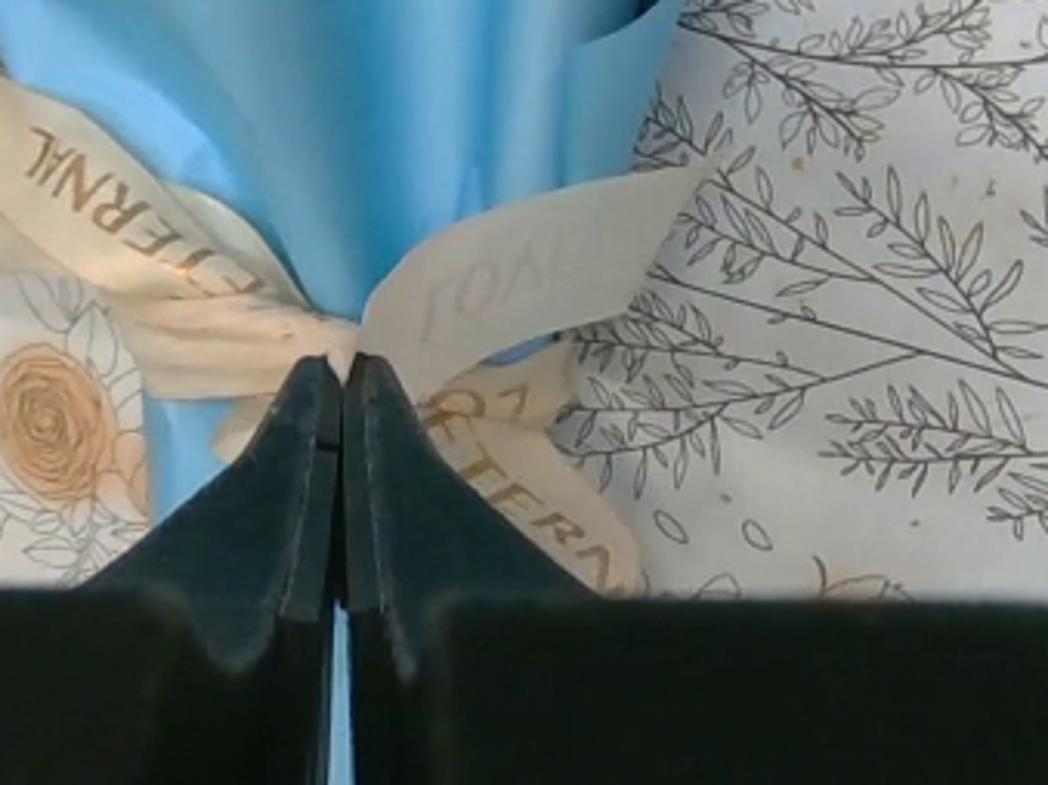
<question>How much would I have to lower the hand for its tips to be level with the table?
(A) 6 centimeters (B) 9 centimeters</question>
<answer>B</answer>
